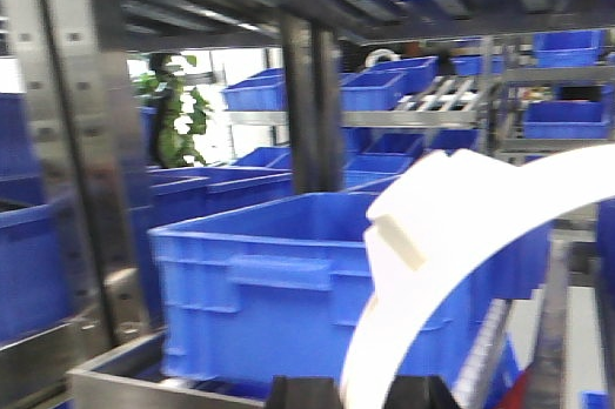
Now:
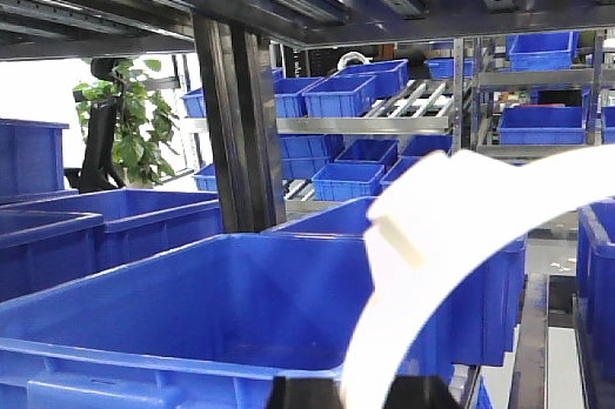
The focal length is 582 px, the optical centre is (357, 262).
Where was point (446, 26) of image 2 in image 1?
[485, 25]
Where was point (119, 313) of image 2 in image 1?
hidden
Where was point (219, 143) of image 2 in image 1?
[295, 125]
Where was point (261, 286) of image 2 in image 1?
[336, 236]
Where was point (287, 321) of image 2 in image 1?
hidden
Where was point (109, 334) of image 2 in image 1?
hidden
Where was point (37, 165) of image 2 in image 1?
hidden
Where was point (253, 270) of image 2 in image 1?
[329, 223]
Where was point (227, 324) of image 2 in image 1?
hidden
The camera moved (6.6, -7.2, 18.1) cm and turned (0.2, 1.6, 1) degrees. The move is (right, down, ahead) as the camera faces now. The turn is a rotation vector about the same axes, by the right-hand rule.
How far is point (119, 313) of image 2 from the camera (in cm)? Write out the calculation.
In image 1: hidden, so can't triangulate
Estimated depth: about 58.3 cm
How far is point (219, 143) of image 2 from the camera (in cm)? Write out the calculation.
In image 1: (295, 125)
Lens distortion: small
Without the rotation = (295, 125) rotated by (-0.2, -1.6, -1) degrees = (276, 128)
Shift in x = 276 - 219 = 57 px
Pixels from centre = 276 - 357 = -81 px
Depth = (focal length * move right - pixels from centre * move ahead) / shift = (582 * 6.6 - (-81) * 18.1) / 57 = (3841.2 - (-1466.1)) / 57 = 5307.3 / 57 = 93.1 cm
